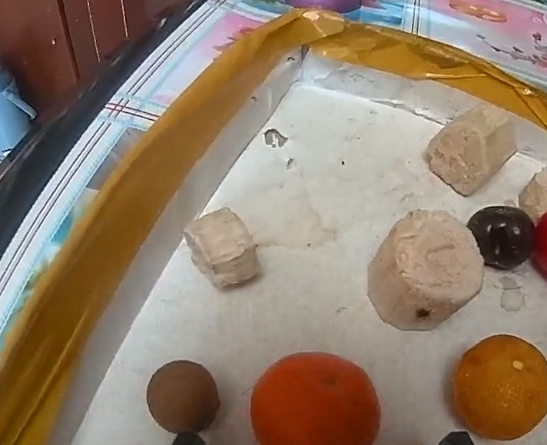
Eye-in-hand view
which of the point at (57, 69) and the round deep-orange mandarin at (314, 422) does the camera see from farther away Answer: the point at (57, 69)
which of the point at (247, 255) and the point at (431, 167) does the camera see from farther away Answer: the point at (431, 167)
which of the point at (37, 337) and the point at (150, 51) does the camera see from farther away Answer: the point at (150, 51)
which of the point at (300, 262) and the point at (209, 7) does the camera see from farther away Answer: the point at (209, 7)
